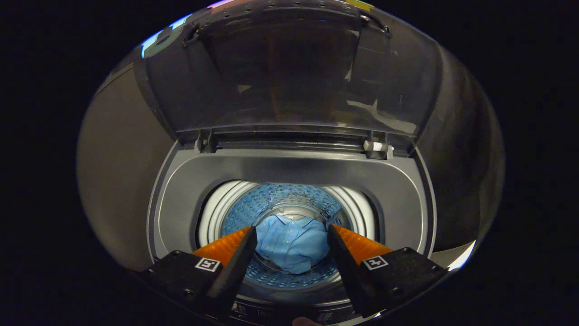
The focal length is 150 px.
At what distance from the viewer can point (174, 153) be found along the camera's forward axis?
0.546 ft

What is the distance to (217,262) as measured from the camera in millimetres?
66

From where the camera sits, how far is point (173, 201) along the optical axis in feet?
0.474

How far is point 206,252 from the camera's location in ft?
0.271

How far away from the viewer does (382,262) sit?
60 mm

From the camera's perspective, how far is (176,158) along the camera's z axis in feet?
0.538

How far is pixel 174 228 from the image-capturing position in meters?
0.132
